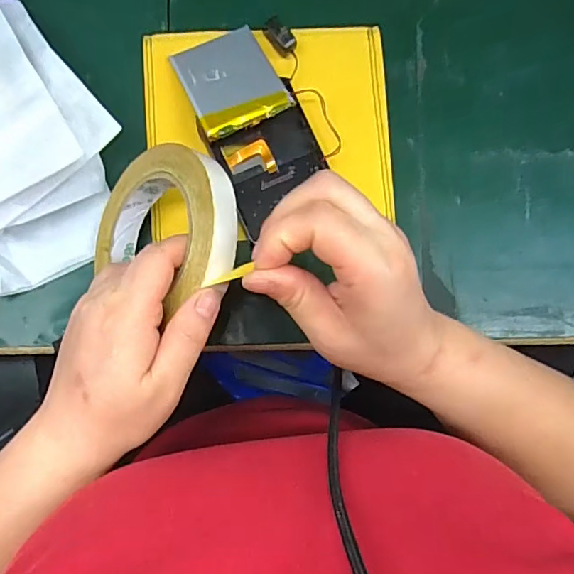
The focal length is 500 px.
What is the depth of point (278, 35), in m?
0.350
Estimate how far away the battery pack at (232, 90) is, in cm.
34.4
